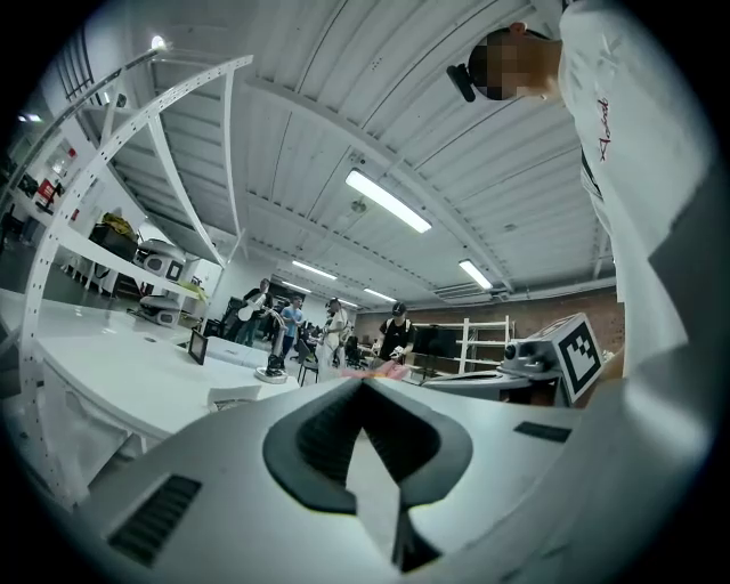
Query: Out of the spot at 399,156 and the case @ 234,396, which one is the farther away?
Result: the spot at 399,156
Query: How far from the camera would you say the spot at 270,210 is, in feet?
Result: 8.8 feet
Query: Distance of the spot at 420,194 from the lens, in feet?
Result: 5.8 feet
